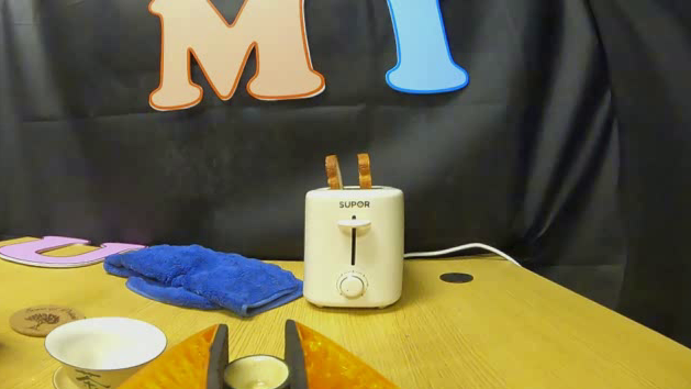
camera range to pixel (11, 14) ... 631 millimetres
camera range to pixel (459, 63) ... 678 millimetres
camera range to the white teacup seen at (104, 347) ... 200 millimetres
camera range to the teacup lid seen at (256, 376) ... 113 millimetres
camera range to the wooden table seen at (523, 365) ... 279 millimetres
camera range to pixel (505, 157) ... 693 millimetres
